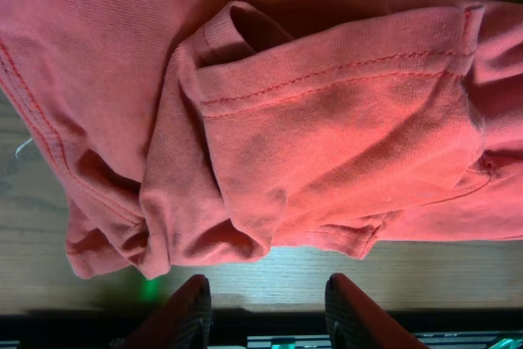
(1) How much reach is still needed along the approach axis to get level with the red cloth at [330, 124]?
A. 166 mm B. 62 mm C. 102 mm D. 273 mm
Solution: B.
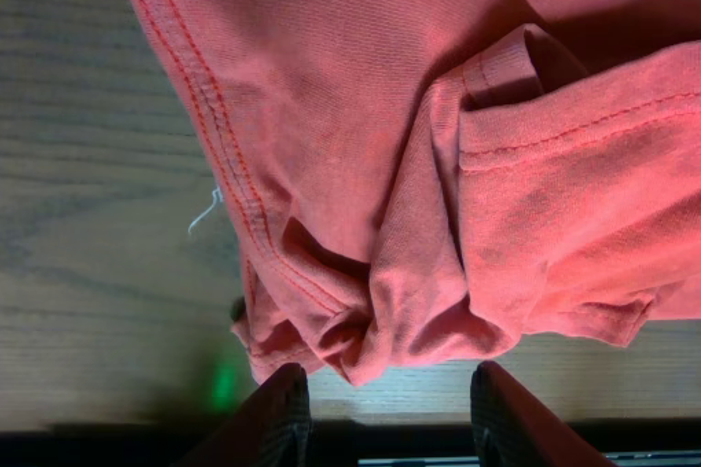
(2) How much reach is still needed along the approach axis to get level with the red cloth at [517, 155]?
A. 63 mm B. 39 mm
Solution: A.
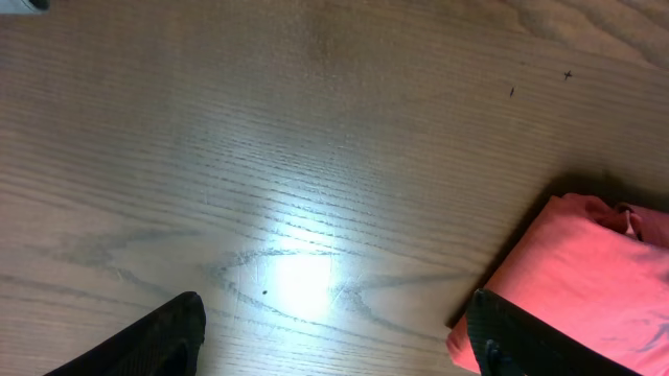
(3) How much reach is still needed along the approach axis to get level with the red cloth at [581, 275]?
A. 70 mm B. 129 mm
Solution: B.
